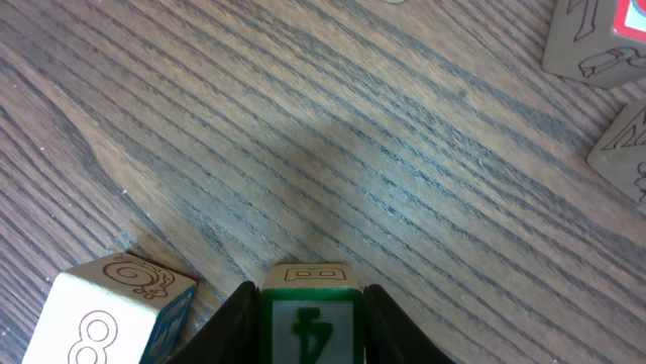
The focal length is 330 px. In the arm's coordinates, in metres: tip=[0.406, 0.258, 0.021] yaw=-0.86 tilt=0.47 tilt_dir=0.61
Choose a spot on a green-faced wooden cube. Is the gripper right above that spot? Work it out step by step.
Green-faced wooden cube: at (310, 292)
Going straight down, the gripper lands at: (319, 301)
Error right in the picture ≈ -0.003 m
Error up in the picture ≈ 0.006 m
Picture right, in the arm's axes = (cos(yaw), sin(yaw)) = (cos(-0.86), sin(-0.86)) = (0.652, -0.758)
Picture up, in the arm's axes = (-sin(yaw), cos(yaw)) = (0.758, 0.652)
Move = error right · picture right + error up · picture up = -0.003 · (0.652, -0.758) + 0.006 · (0.758, 0.652) = (0.003, 0.006) m
Target = tip + move = (0.406, 0.258) + (0.003, 0.006) = (0.409, 0.264) m
Distance to move = √(0.003² + 0.006²) = 0.007 m
Lined up (within 0.02 m)? 0.007 < 0.02, so yes
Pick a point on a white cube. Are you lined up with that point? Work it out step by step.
White cube: at (117, 303)
Going straight down, the gripper lands at: (319, 301)
Error right in the picture ≈ -0.056 m
Error up in the picture ≈ 0.001 m
Picture right, in the arm's axes = (cos(yaw), sin(yaw)) = (cos(-0.86), sin(-0.86)) = (0.652, -0.758)
Picture up, in the arm's axes = (-sin(yaw), cos(yaw)) = (0.758, 0.652)
Move = error right · picture right + error up · picture up = -0.056 · (0.652, -0.758) + 0.001 · (0.758, 0.652) = (-0.036, 0.043) m
Target = tip + move = (0.406, 0.258) + (-0.036, 0.043) = (0.370, 0.301) m
Distance to move = √((-0.036)² + 0.043²) = 0.056 m
Lined up (within 0.02 m)? 0.056 ≥ 0.02, so no
